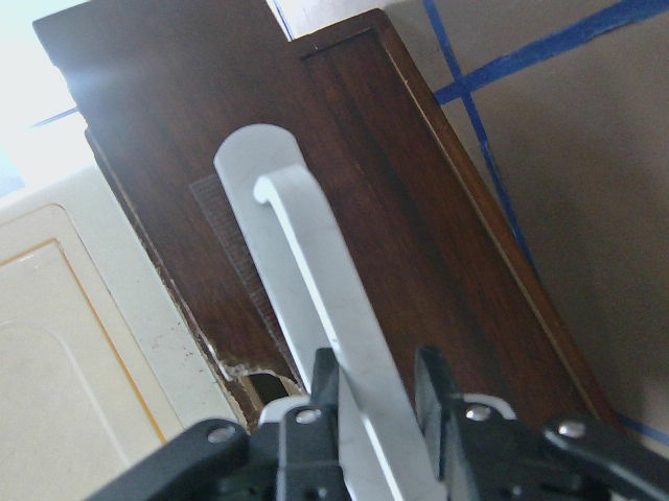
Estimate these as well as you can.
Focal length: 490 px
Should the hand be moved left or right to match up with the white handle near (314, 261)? left
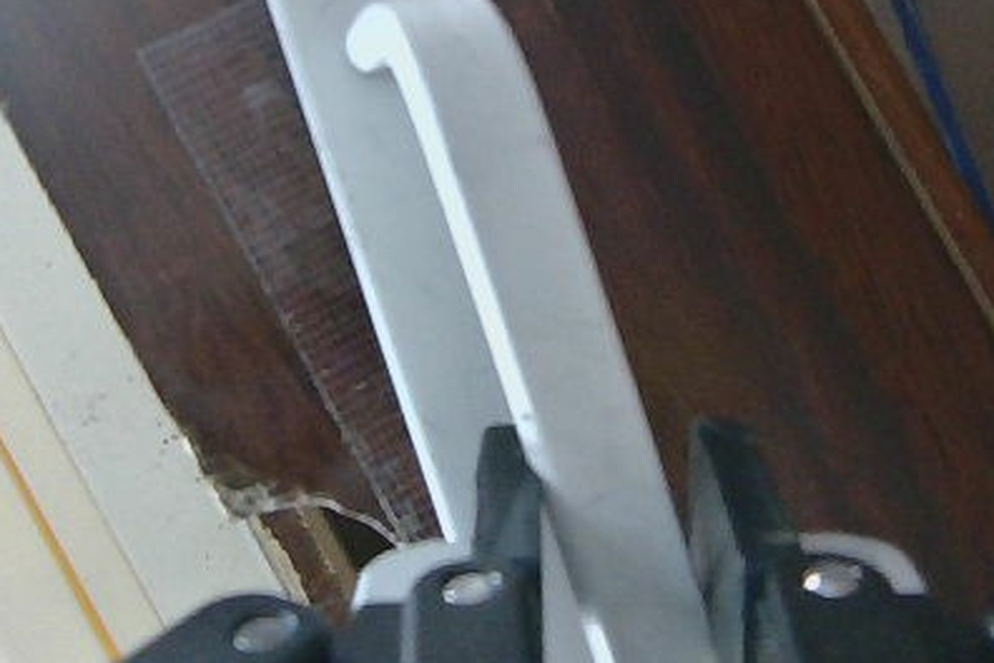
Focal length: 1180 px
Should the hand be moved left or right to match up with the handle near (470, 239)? left
